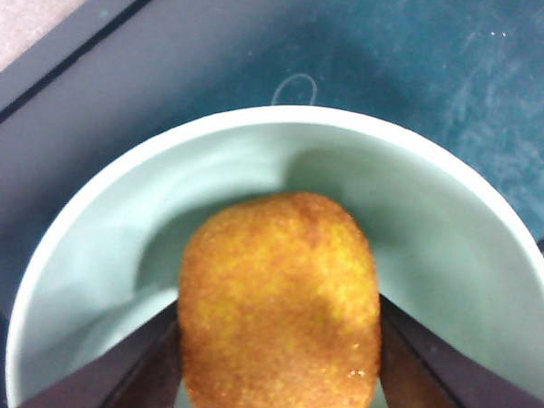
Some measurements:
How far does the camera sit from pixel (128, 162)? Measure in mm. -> 88
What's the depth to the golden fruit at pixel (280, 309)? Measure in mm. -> 87
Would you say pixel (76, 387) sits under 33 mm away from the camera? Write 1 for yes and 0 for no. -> 0
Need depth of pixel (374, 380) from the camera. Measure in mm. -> 98
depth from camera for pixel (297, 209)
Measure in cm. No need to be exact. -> 10
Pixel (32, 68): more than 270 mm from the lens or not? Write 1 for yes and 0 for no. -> 0
